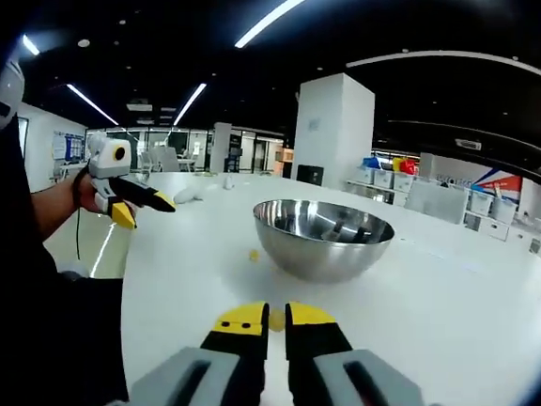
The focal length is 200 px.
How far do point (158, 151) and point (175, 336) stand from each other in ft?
7.694

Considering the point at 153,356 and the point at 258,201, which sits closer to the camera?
the point at 153,356

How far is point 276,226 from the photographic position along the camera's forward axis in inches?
12.50

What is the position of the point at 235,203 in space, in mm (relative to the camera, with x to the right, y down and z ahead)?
(-125, 1, 697)

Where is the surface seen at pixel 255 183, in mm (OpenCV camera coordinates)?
(-92, -122, 1251)

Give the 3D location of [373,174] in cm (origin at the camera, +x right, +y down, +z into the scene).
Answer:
(143.0, -40.8, 248.3)

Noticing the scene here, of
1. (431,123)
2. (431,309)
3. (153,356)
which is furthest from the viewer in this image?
(431,123)

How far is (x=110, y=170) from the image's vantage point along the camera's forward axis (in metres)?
0.256

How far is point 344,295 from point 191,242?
0.917 feet

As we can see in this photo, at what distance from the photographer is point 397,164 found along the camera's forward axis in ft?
6.987

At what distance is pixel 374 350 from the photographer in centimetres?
13.5

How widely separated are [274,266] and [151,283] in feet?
0.615

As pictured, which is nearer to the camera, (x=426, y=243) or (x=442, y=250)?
(x=442, y=250)

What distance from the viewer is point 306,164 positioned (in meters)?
3.424

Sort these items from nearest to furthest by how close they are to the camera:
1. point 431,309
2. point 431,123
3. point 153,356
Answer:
point 153,356
point 431,309
point 431,123

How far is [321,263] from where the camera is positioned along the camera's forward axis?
0.637 ft

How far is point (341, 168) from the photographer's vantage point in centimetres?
297.4

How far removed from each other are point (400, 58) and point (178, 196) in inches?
130.96

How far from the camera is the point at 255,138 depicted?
5992 millimetres

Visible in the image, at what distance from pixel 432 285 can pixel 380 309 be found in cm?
14.2

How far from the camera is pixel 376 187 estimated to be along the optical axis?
243.6 centimetres

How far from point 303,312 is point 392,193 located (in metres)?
2.707
